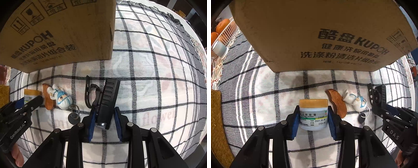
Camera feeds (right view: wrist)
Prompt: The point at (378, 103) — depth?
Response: Approximately 4.9in

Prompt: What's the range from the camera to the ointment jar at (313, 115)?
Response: Approximately 3.5in

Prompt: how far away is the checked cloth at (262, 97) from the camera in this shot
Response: Approximately 4.8in

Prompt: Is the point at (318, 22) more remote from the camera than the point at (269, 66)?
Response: Nope

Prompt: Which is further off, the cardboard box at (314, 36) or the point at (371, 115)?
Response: The point at (371, 115)

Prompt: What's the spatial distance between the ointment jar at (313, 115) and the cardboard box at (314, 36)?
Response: Approximately 3.2in

